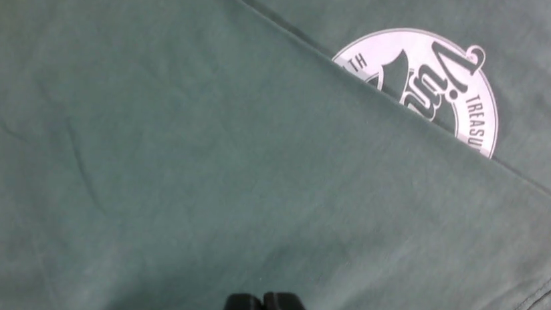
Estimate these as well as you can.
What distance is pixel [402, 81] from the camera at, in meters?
0.263m
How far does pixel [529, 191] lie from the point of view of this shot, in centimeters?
26.6cm
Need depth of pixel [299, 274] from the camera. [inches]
10.3in
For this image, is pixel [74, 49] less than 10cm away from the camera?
no
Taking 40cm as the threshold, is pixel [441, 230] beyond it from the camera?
no
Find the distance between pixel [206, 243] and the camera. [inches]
10.2in
